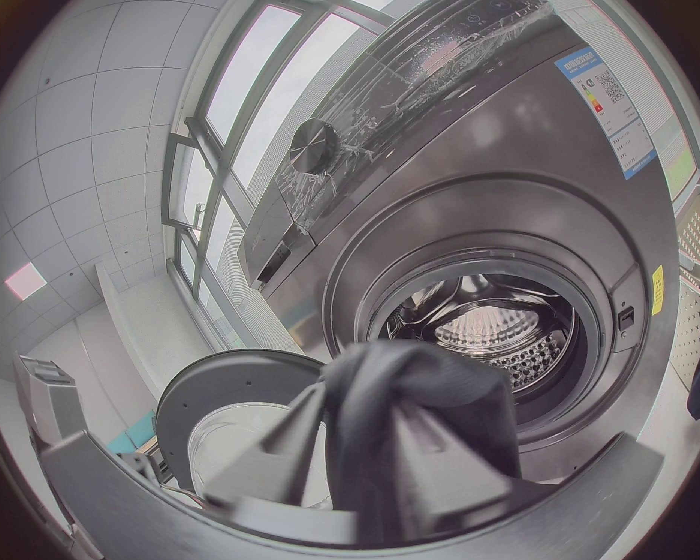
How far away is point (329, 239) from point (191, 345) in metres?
4.021

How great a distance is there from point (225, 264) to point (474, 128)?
252.6 cm

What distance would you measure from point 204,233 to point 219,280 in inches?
26.85

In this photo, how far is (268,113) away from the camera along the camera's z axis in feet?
3.392

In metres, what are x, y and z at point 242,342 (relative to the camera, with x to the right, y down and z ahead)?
(-1.480, 0.860, 2.410)

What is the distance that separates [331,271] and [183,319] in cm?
412.8

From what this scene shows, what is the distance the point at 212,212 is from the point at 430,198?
2333 mm

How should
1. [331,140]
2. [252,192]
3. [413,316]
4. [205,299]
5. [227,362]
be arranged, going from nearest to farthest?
[331,140], [227,362], [413,316], [252,192], [205,299]

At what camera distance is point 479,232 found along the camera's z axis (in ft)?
0.500

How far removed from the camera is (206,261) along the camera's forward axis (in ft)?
7.811

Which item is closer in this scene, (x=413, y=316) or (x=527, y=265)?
(x=527, y=265)

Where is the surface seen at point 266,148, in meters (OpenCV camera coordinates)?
(-0.589, -0.930, 1.158)

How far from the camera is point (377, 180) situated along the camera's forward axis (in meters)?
0.170

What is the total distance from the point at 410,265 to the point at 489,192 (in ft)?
0.339

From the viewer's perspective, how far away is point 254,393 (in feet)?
0.850

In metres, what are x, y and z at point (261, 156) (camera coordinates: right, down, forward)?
(-0.647, -0.905, 1.204)

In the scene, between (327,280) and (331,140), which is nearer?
(331,140)

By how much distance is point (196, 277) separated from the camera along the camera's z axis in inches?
106.00

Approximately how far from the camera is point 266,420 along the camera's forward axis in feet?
0.810

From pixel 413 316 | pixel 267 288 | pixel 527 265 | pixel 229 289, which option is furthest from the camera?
pixel 229 289

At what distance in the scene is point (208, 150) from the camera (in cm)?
135.4

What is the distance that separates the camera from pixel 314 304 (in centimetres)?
29.8

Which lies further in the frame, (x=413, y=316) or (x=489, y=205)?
(x=413, y=316)
